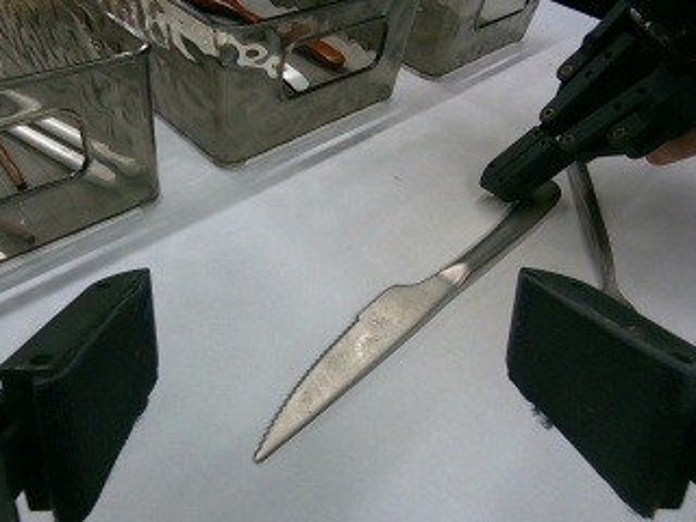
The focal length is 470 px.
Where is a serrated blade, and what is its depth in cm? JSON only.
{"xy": [346, 364], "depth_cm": 18.6}
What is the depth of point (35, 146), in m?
0.246
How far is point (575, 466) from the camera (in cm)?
16.9
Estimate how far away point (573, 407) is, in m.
0.079
